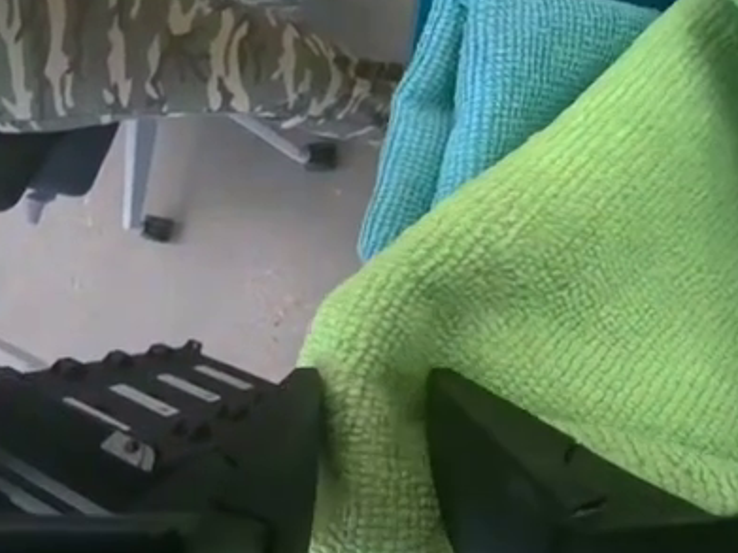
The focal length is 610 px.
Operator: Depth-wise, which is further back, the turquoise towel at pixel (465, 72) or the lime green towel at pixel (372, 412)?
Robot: The turquoise towel sits farther back.
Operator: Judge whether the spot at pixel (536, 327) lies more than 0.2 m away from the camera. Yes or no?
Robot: No
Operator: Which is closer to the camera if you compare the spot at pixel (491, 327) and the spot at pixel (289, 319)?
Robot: The spot at pixel (491, 327) sits closer.
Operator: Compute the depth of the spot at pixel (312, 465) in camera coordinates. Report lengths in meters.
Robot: 0.085 m.
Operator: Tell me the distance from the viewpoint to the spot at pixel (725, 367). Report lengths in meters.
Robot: Roughly 0.129 m from the viewpoint.
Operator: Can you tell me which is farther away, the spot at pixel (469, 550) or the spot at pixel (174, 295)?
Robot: The farther one is the spot at pixel (174, 295).
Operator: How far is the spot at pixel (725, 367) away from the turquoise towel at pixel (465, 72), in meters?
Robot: It comes to 0.081 m.
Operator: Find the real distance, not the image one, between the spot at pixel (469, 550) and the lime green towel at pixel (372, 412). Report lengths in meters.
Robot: They're about 0.026 m apart.
